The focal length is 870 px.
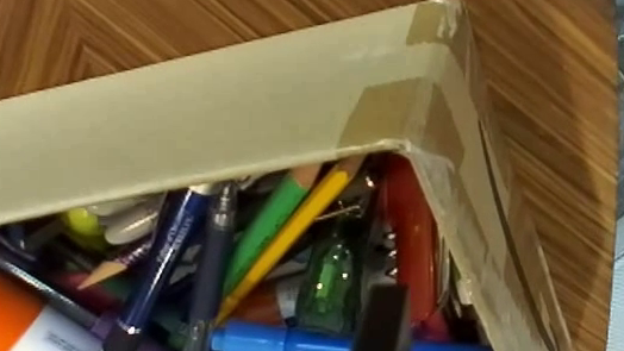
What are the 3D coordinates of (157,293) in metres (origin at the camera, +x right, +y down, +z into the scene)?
(-0.057, 0.045, 0.349)

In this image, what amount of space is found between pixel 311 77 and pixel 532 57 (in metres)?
0.089

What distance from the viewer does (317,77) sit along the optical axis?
0.983ft

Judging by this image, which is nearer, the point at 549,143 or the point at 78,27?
the point at 549,143

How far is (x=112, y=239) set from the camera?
14.22 inches

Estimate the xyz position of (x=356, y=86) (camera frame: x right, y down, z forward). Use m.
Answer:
(0.015, -0.028, 0.282)

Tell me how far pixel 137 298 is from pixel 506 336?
0.145 metres

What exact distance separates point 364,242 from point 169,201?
2.83 inches

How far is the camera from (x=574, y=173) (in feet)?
1.157

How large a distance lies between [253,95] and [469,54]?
0.260ft

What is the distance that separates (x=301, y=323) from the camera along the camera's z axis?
0.336 m

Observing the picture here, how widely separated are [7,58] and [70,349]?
0.124m

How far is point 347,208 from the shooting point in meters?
0.318

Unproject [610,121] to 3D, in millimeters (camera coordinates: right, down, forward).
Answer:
(118, -22, 335)

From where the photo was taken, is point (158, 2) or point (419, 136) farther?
point (158, 2)

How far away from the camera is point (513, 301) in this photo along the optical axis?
1.012 ft

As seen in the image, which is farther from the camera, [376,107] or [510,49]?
[510,49]

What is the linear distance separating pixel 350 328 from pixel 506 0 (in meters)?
0.135

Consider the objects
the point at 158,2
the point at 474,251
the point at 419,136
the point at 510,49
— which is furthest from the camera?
the point at 158,2

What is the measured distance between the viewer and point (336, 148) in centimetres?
25.0

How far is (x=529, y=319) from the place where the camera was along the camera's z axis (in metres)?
0.322

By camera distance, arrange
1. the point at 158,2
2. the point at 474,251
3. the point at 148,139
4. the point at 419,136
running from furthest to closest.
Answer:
1. the point at 158,2
2. the point at 148,139
3. the point at 474,251
4. the point at 419,136

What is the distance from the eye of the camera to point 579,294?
1.270 feet
